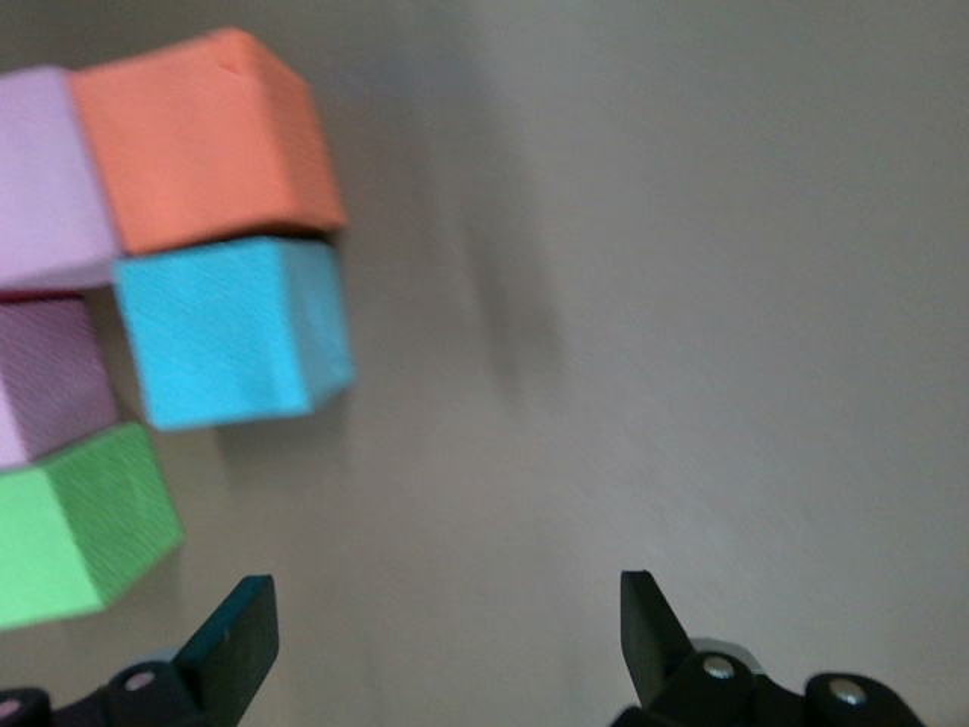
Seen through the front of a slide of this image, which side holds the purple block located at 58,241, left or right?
Left
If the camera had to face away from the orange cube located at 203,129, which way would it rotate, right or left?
Right
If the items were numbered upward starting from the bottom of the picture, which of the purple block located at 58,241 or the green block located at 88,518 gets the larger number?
The purple block
